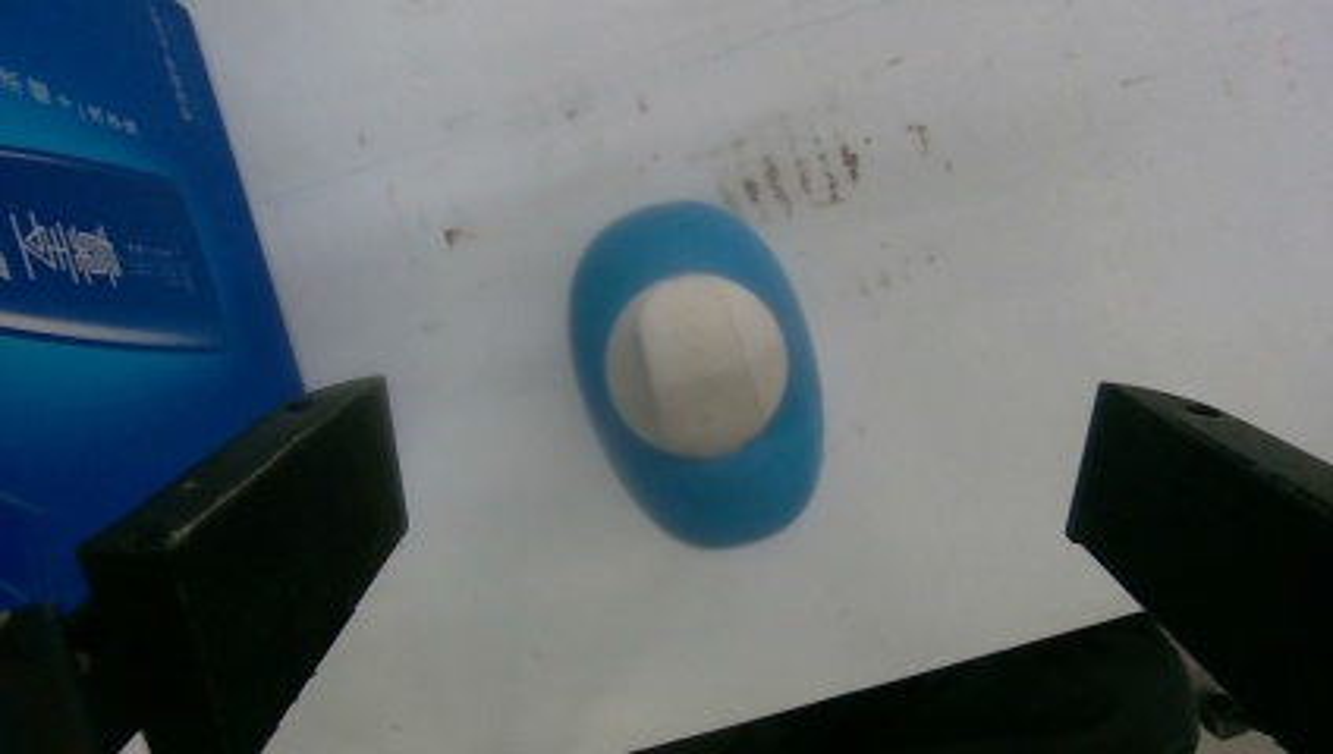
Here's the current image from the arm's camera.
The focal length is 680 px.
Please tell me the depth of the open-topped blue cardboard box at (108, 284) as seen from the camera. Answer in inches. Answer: 8.3 in
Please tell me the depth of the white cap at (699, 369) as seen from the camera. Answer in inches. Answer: 4.5 in
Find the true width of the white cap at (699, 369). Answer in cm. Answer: 3.2 cm
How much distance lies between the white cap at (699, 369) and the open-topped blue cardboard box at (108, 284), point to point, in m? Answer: 0.206 m
